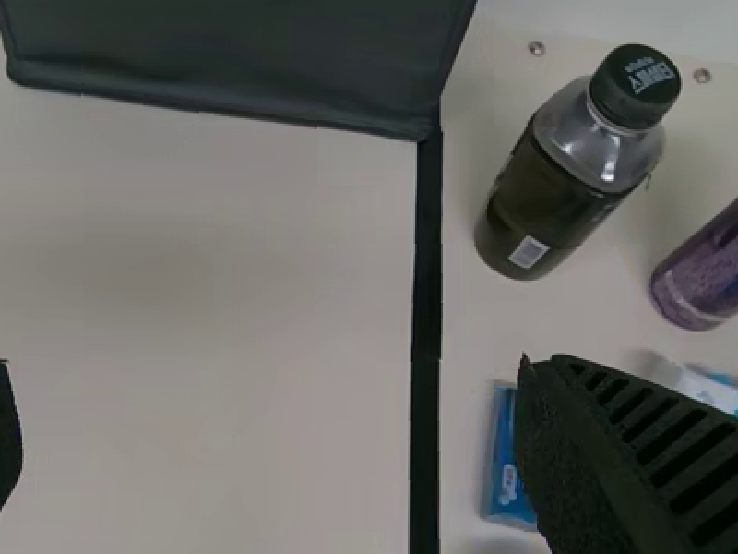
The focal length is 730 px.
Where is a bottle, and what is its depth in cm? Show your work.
Position in the image: (589, 146)
Edge pixels: (533, 115), (619, 202)
Size in pixels = sqrt((619 - 533)^2 + (202 - 115)^2) = 122 px
Real size: about 6.7 cm
Depth = focal length * real size / size in pixels = 730 * 6.7 / 122 = 40.1 cm
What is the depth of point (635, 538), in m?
0.07
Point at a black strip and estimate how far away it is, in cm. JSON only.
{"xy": [430, 152], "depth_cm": 53.0}
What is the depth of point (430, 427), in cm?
44.6
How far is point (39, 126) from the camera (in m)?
0.49
